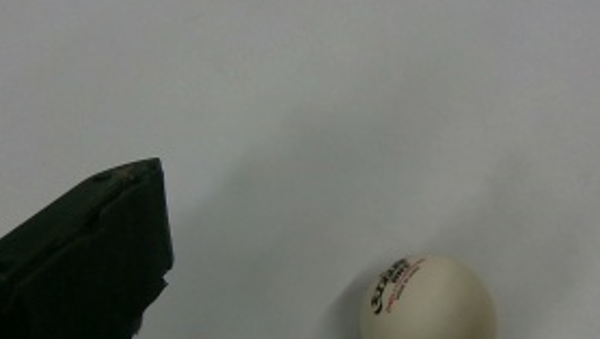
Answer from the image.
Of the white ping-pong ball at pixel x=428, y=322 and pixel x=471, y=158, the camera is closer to the white ping-pong ball at pixel x=428, y=322.
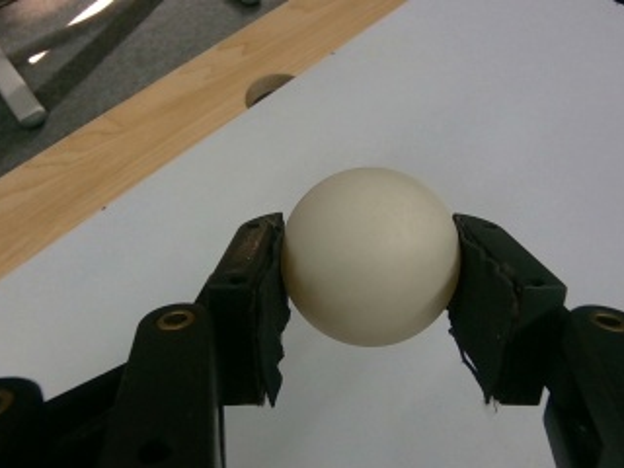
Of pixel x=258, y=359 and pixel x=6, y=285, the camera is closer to pixel x=258, y=359.
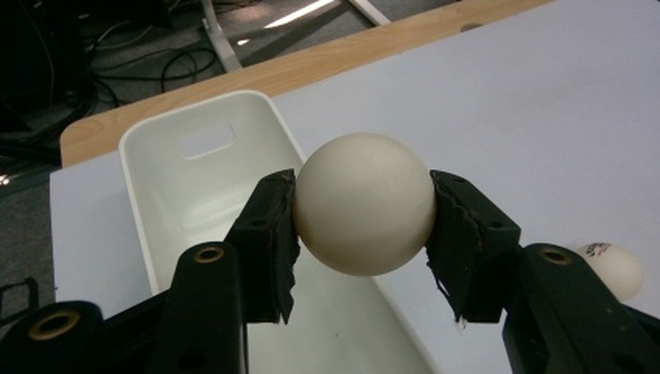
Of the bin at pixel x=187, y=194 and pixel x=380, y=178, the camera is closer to pixel x=380, y=178.
